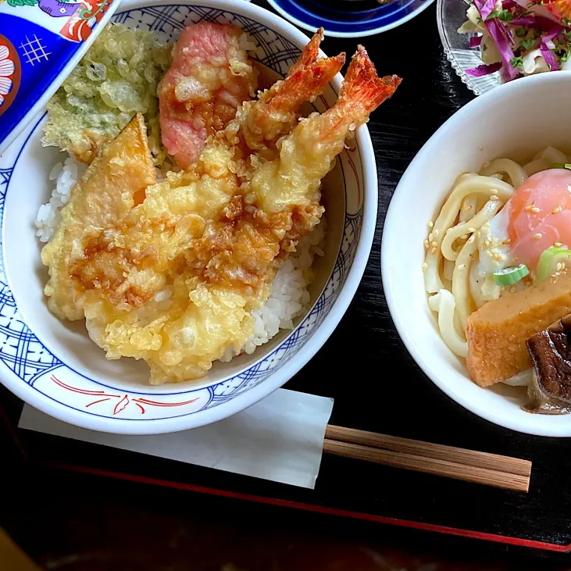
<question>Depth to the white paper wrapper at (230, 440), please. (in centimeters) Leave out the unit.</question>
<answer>42.1</answer>
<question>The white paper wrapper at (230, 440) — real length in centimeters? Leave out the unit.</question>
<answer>13.5</answer>
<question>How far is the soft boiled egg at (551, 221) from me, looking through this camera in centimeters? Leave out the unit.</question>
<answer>36.9</answer>
